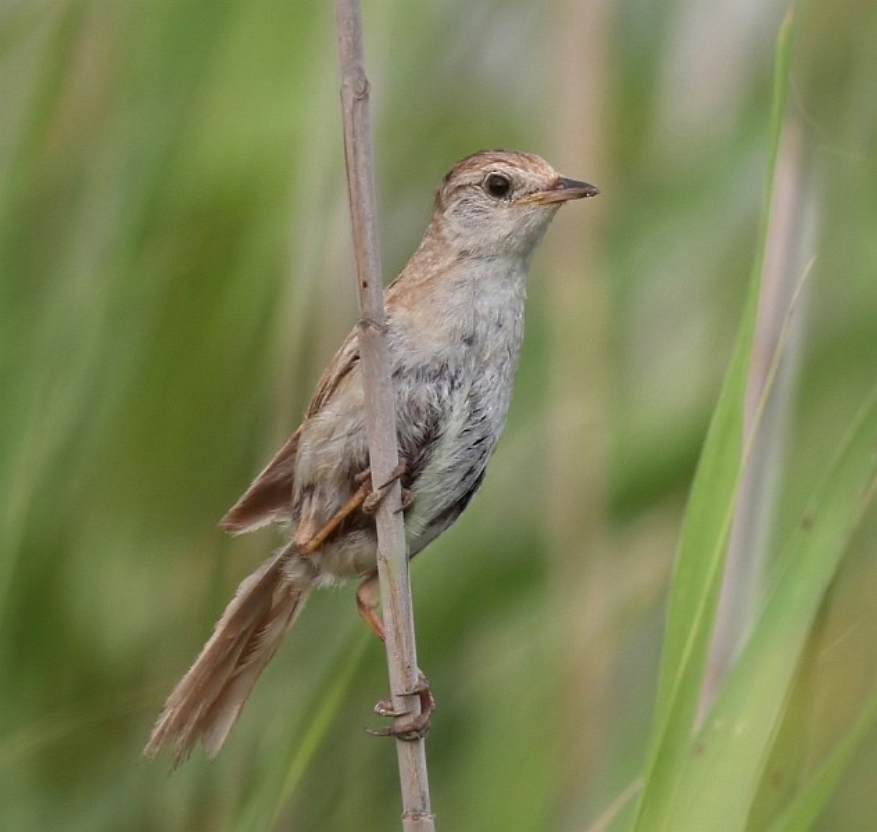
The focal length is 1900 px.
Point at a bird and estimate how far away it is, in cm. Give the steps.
Location: (430, 425)
Edge pixels: (176, 761), (547, 162)
Size in the image = √((547 − 176)² + (761 − 162)²) = 705 px
Actual size ≈ 12.5 cm
Depth = focal length × actual size ÷ size in the image = 1900 × 12.5 ÷ 705 = 33.7 cm
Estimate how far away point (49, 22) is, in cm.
33.3
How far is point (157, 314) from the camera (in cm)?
32.9
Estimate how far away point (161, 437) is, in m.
0.34
